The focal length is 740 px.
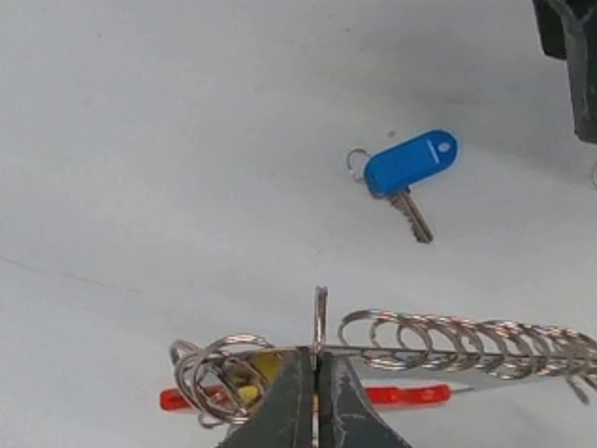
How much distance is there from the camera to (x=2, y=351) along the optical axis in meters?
0.434

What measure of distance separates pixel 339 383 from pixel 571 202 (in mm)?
246

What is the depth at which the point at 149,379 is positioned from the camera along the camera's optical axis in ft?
1.278

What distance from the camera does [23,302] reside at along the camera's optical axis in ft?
1.442

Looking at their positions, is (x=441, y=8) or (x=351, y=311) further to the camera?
(x=441, y=8)

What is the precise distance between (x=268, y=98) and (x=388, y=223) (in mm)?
106

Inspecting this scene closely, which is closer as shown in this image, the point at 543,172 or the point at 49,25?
the point at 543,172

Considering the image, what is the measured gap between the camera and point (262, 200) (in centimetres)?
39.9

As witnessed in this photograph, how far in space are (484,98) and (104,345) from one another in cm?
24.2

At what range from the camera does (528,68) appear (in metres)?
0.366

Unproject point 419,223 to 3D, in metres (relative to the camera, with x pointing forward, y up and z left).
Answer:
(0.359, 0.000, -0.059)

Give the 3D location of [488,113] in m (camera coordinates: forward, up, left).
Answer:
(0.366, 0.054, -0.094)

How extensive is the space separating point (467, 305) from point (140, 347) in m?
0.178

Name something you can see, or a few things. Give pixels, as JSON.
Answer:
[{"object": "keyring", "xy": [467, 347]}]

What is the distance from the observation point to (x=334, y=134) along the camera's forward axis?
396mm

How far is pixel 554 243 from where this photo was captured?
33.3 centimetres

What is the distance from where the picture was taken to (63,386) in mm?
409

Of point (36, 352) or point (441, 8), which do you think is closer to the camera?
point (441, 8)
